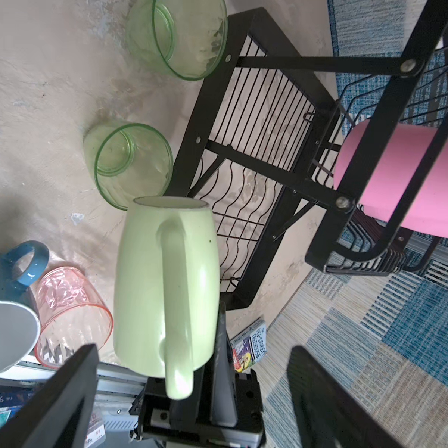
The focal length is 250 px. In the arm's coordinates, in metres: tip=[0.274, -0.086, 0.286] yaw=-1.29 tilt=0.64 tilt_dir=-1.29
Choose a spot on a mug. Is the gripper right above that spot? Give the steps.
Mug: pixel (165, 279)
Going straight down, the gripper lands at: (53, 174)
Offset right in the picture ≈ 0.015 m
Offset up in the picture ≈ -0.003 m
Picture right, in the arm's axes = (cos(yaw), sin(yaw)) = (cos(-1.29), sin(-1.29)) = (0.277, -0.961)
Picture up, in the arm's axes = (-sin(yaw), cos(yaw)) = (0.961, 0.277)
Move = offset right × picture right + offset up × picture up = 0.015 × (0.277, -0.961) + (-0.003) × (0.961, 0.277) = (0.001, -0.015) m
Goal = tip + move = (0.274, -0.086) + (0.001, -0.015) = (0.275, -0.101) m
Length of the move = √(0.001² + (-0.015)²) = 0.015 m
Lined up (within 0.02 m)? 0.015 < 0.02, so yes
